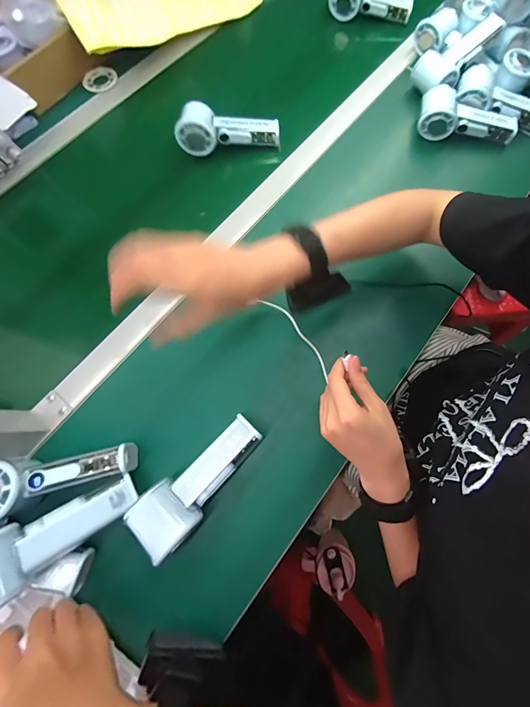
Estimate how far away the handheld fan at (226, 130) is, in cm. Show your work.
Opposite edges: (175, 124), (279, 148)
Actual span ≈ 16.8 cm
Span in pixels = √((279 - 175)² + (148 - 124)²) = 107 px
Focal length ≈ 330 px
Distance = focal length × actual span / span in pixels = 330 × 16.8 / 107 = 51.8 cm
